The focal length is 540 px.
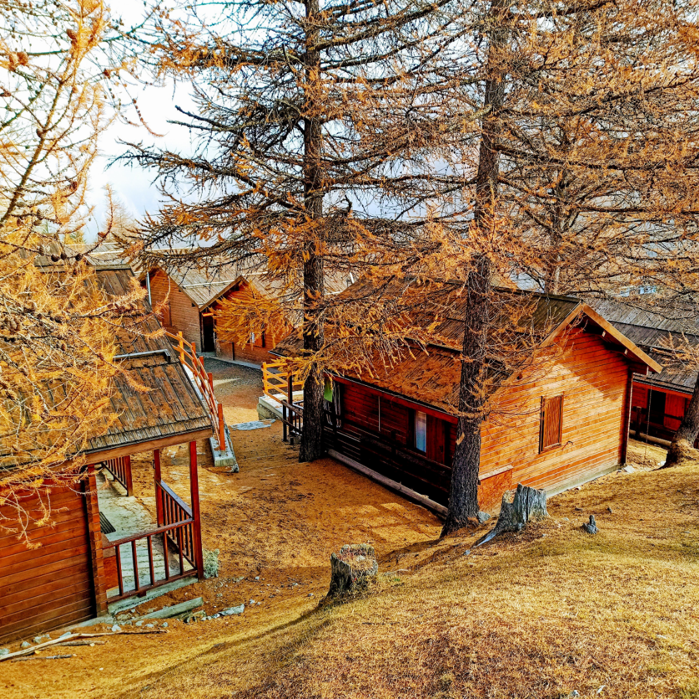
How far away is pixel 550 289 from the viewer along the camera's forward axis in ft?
45.6

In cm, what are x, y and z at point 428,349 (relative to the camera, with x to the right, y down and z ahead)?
(210, -1, 1423)

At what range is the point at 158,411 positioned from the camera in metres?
8.43

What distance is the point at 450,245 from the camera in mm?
8148

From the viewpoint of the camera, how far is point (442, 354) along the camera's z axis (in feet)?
45.0

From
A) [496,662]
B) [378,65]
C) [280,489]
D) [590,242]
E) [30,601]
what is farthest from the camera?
[280,489]

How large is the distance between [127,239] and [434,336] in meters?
7.97

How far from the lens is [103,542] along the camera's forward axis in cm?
949

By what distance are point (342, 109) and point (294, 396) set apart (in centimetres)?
1641

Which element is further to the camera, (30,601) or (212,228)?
(212,228)

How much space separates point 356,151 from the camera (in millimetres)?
12680

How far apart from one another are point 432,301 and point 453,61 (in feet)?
14.5

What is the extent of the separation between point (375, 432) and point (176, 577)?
8.15 m

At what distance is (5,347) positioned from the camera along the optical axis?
643 cm

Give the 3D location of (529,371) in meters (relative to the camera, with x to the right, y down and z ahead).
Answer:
(4.13, 0.50, 12.29)

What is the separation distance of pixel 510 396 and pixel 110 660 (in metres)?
9.52

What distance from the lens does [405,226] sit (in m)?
10.7

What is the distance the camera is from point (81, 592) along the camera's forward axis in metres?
8.06

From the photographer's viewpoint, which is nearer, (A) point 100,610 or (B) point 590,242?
(A) point 100,610

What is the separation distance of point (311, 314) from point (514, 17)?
615 centimetres

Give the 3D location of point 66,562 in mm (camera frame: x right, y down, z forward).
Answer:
(-4160, 3131, 7898)

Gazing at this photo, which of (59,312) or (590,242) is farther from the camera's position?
(590,242)

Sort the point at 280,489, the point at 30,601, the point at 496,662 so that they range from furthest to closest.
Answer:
1. the point at 280,489
2. the point at 30,601
3. the point at 496,662
